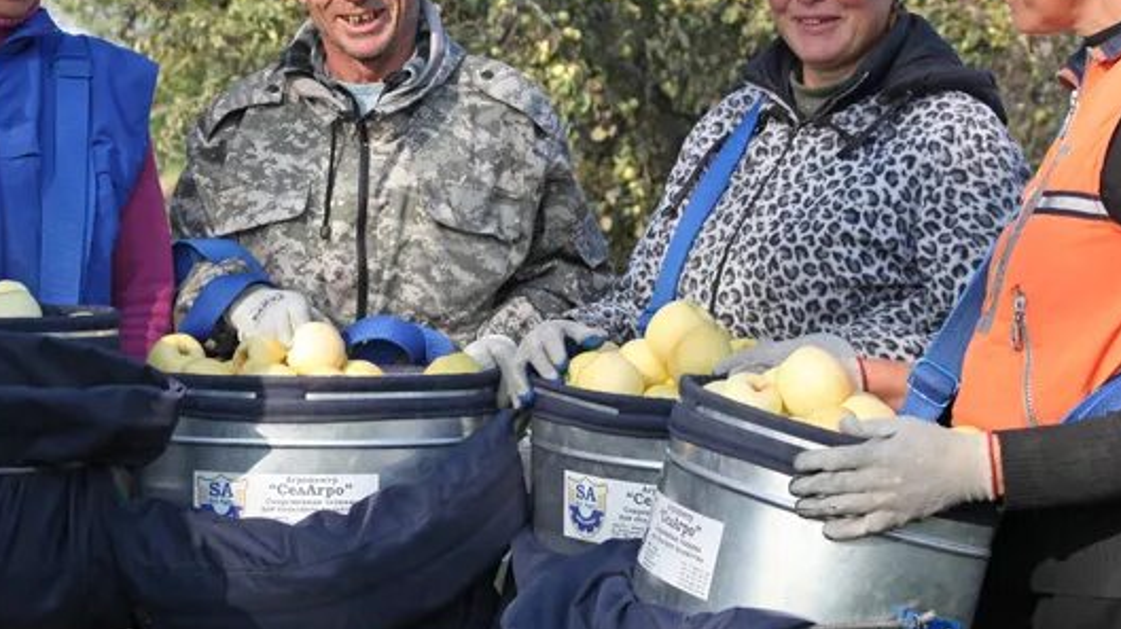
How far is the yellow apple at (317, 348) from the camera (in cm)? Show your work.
Opposite edges: (285, 356), (348, 356)
Physical span ≈ 9.3 cm
Span in pixels = 348 - 285 = 63 px
Focal length ≈ 2050 px
Depth = focal length · physical span / span in pixels = 2050 · 9.3 / 63 = 302.6 cm
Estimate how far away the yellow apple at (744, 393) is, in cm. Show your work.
Opposite edges: (706, 384), (782, 410)
Physical span ≈ 9.8 cm
Span in pixels = √((782 - 706)² + (410 - 384)²) = 80 px
Depth = focal length · physical span / span in pixels = 2050 · 9.8 / 80 = 251.1 cm
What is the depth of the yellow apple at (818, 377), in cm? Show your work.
Opposite edges: (782, 402), (851, 373)
Physical span ≈ 9.0 cm
Span in pixels = √((851 - 782)² + (402 - 373)²) = 75 px
Depth = focal length · physical span / span in pixels = 2050 · 9.0 / 75 = 246.0 cm
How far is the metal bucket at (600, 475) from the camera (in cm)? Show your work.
Opposite edges: (564, 382), (564, 550)
Physical span ≈ 22.2 cm
Span in pixels = 550 - 382 = 168 px
Depth = focal length · physical span / span in pixels = 2050 · 22.2 / 168 = 270.9 cm
